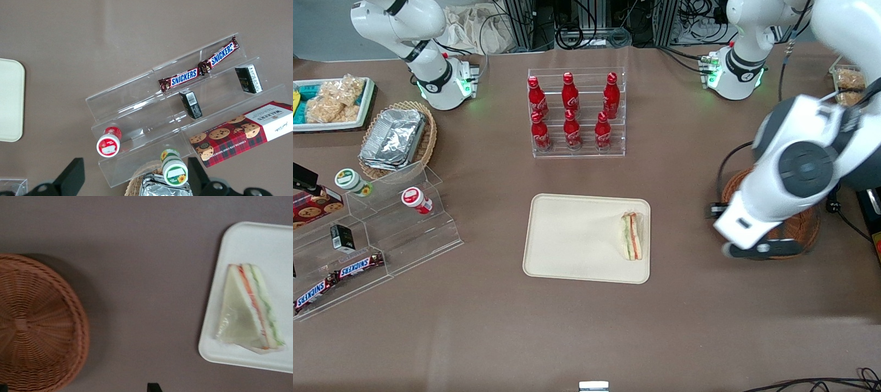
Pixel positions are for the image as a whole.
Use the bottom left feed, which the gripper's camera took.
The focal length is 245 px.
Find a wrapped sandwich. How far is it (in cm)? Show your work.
Position in the image: (249, 310)
Edges: (248, 349), (260, 273)
Apparent span = √((260 - 248)² + (349 - 273)²) = 77 px
Actual span ≈ 14.6 cm
Depth = focal length · actual span / apparent span = 245 · 14.6 / 77 = 46.5 cm
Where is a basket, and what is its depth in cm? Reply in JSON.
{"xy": [13, 322], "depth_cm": 49.6}
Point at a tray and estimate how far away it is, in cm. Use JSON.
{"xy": [287, 243], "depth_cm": 40.9}
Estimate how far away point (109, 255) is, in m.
0.45
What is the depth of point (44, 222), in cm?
44.5
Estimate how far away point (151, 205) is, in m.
0.42
